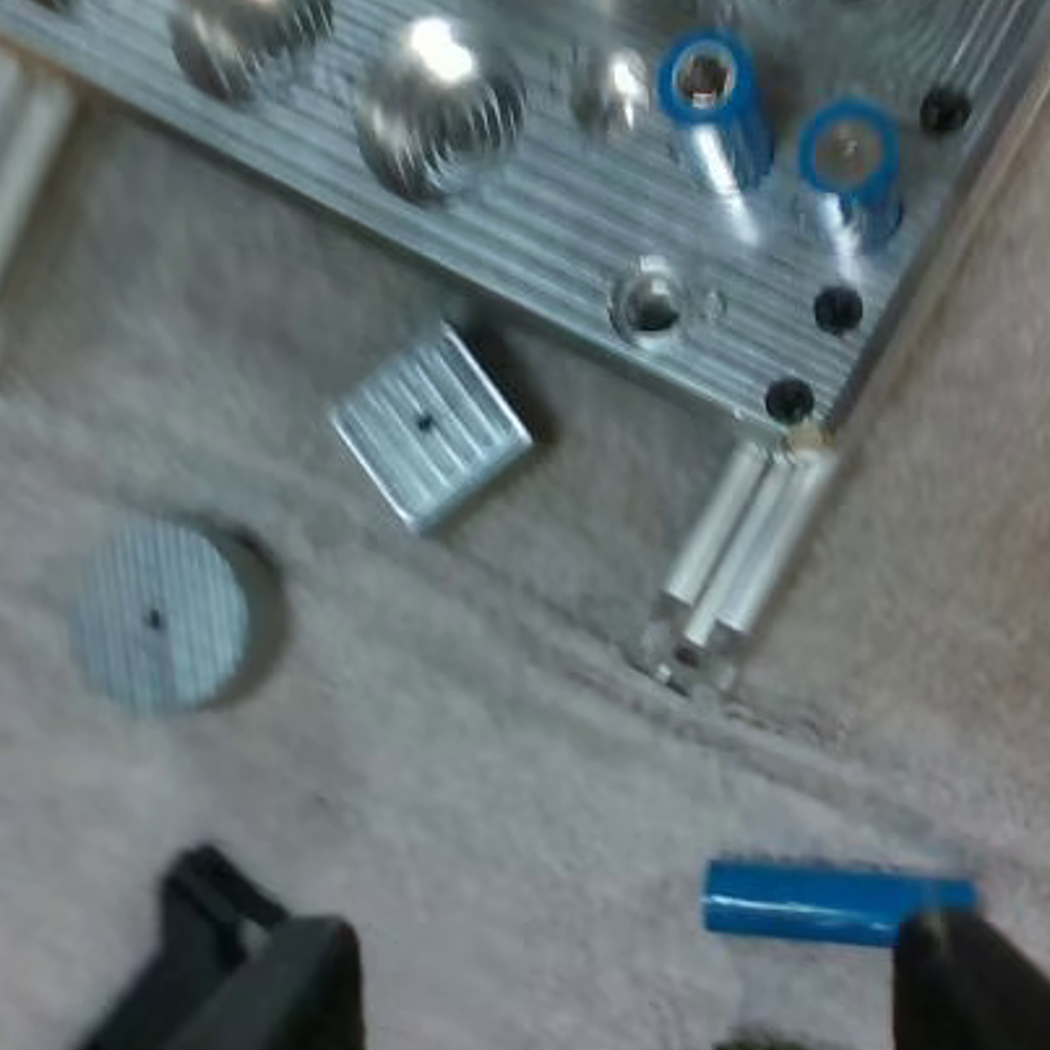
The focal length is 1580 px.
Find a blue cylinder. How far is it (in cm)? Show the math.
Pixel: (759, 900)
Edges: (837, 941), (843, 871)
Size in pixels = √((843 - 837)² + (941 - 871)²) = 70 px
Actual size ≈ 1.7 cm
Depth = focal length × actual size / size in pixels = 1580 × 1.7 / 70 = 38.4 cm
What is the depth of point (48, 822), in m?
0.447
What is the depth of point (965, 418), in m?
0.391
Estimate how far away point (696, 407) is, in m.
0.360
